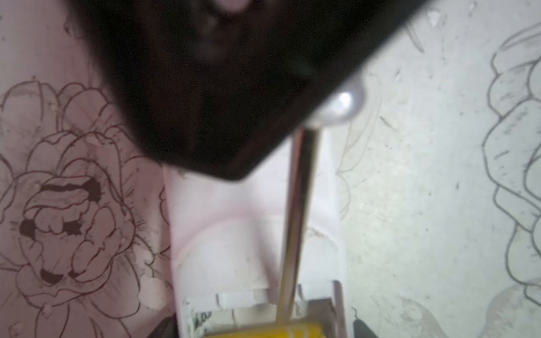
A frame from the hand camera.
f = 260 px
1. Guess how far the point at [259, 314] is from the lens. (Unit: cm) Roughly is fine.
around 9 centimeters
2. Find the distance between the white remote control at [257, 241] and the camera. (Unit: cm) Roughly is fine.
around 8 centimeters
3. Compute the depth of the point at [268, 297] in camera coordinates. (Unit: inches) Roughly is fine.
around 3 inches
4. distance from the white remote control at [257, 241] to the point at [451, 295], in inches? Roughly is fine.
around 3 inches
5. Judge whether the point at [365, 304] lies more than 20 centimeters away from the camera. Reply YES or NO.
NO
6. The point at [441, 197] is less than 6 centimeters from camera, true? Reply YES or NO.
NO
